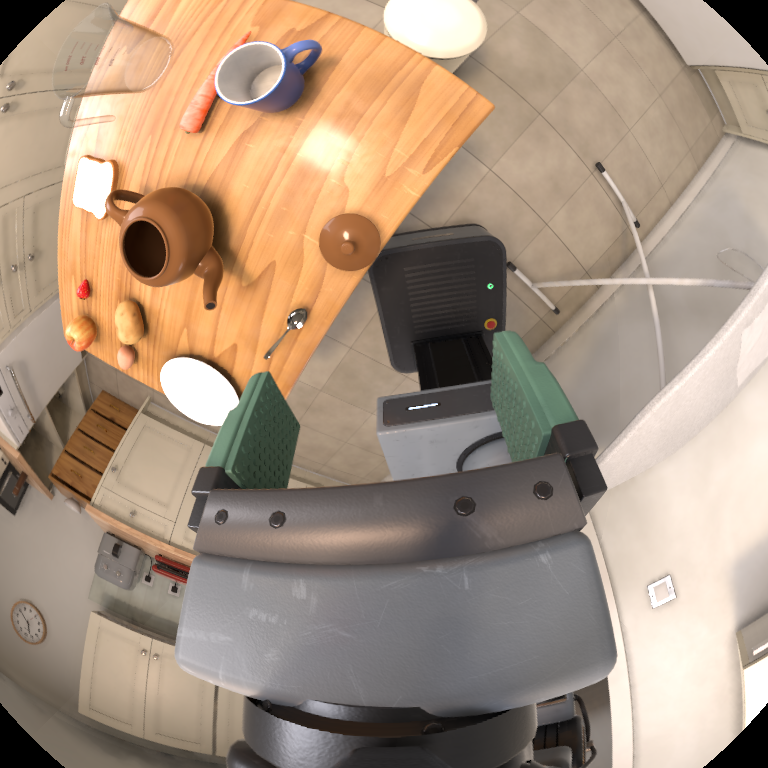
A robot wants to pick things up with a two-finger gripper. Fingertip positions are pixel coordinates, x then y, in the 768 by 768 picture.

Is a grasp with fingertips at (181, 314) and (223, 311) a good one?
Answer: No

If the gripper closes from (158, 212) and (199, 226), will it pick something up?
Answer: No

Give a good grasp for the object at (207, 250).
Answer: [[163, 251], [187, 293]]

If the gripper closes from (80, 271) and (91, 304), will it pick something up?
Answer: Yes

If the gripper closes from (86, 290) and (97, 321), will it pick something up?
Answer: No

